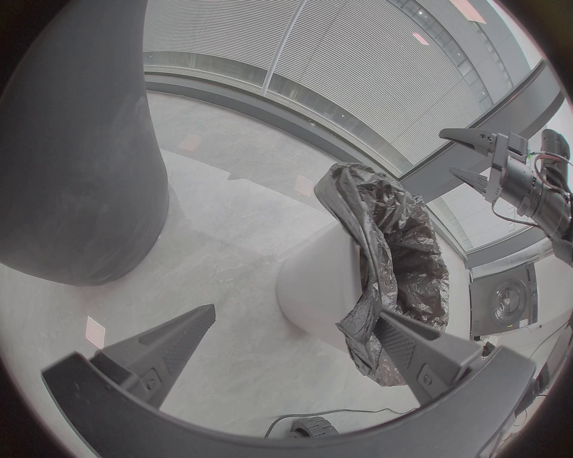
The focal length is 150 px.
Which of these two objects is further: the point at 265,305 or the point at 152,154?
the point at 265,305

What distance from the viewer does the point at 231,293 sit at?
0.883 ft

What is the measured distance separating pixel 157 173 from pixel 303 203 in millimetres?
335

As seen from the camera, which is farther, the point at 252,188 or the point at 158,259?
the point at 252,188

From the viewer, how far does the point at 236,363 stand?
0.222 metres

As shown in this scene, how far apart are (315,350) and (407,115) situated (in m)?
0.802

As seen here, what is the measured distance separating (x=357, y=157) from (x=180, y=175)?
0.609 m

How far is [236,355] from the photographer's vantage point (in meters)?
0.228

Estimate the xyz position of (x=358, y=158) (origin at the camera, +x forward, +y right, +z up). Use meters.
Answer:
(0.552, 0.290, 0.286)

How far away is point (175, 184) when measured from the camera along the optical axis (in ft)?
0.965

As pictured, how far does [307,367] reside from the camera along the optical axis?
0.864 ft

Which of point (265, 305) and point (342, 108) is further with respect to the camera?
point (342, 108)

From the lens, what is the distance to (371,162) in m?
0.592

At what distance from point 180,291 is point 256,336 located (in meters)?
0.163

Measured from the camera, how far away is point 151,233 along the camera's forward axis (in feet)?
0.692

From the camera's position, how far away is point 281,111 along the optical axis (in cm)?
47.8

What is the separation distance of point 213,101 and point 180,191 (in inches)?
15.67

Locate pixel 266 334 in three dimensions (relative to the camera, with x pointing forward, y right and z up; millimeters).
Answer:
(263, -40, -202)

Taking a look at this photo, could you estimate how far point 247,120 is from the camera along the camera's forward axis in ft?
1.495

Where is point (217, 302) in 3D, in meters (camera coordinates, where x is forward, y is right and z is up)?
(0.254, -0.127, -0.132)

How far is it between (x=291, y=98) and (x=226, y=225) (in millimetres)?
513

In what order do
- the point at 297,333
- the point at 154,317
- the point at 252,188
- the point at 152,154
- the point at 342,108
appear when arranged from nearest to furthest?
1. the point at 152,154
2. the point at 154,317
3. the point at 297,333
4. the point at 252,188
5. the point at 342,108

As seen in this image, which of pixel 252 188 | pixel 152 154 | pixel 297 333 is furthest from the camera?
pixel 252 188
